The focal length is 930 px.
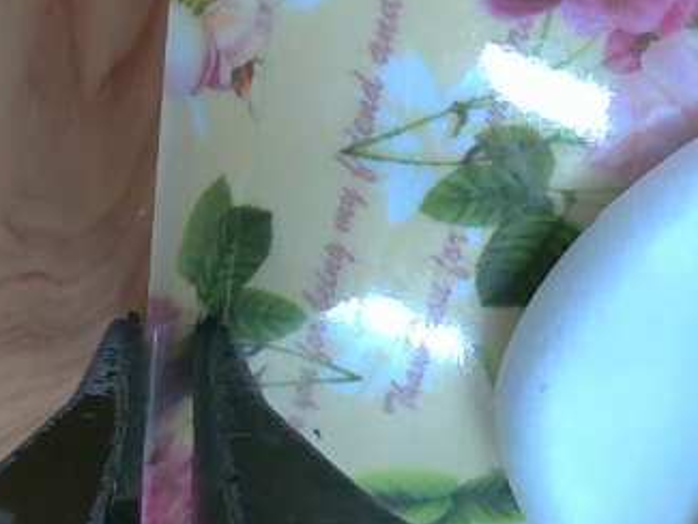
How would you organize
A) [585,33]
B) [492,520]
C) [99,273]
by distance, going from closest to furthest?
[585,33] → [99,273] → [492,520]

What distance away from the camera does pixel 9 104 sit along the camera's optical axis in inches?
5.11

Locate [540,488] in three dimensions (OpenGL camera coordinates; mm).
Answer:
(29, -35, -153)

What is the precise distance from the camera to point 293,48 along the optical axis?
12.4 centimetres

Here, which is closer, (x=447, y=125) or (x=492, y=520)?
(x=447, y=125)

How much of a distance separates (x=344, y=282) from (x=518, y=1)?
0.156ft

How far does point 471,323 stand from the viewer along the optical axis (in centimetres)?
14.8

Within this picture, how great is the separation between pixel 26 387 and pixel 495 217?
8.4 centimetres

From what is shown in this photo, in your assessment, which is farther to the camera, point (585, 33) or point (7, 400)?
point (7, 400)

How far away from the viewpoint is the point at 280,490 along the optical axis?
8.4 centimetres

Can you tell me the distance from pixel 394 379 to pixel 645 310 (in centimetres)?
3.9

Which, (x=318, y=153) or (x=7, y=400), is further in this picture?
(x=7, y=400)

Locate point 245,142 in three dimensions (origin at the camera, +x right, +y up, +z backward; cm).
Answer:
(-1.5, 1.7, -13.1)

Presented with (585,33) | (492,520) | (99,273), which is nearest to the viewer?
(585,33)

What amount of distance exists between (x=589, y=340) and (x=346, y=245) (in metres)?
0.04

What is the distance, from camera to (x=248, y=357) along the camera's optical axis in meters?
0.15

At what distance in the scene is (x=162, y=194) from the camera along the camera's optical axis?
130mm

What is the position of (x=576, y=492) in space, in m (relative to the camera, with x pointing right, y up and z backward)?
(0.034, -0.036, -0.153)

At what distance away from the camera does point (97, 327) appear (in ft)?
0.50

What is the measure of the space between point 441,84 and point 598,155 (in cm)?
2.4

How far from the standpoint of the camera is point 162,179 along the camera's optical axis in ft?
0.42

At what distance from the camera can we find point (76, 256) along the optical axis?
14.4 centimetres
